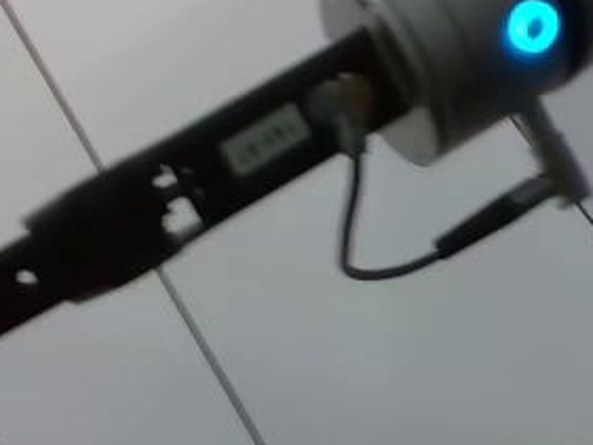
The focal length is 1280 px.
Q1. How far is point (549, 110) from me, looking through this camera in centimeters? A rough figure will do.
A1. ~99 centimeters

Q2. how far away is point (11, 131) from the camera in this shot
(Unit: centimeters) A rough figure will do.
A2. ~75 centimeters

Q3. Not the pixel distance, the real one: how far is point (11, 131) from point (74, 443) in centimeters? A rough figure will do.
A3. ~21 centimeters

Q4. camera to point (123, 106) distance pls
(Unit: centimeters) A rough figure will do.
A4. ~81 centimeters

